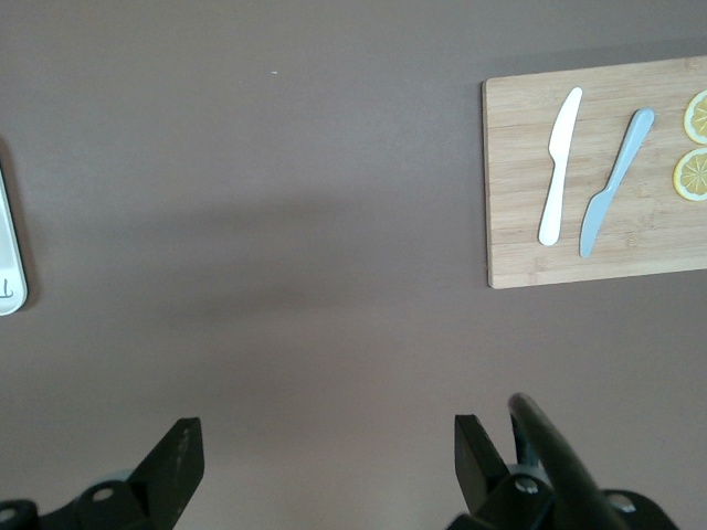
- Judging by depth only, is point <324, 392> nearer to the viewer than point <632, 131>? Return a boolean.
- false
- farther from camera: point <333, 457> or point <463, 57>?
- point <333, 457>
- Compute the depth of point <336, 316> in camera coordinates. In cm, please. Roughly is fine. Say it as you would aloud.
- fifty-three centimetres
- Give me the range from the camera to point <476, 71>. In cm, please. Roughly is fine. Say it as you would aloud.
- forty-seven centimetres
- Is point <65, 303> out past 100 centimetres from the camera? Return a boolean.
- false
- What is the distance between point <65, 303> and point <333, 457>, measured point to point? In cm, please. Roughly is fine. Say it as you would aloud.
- thirty-nine centimetres
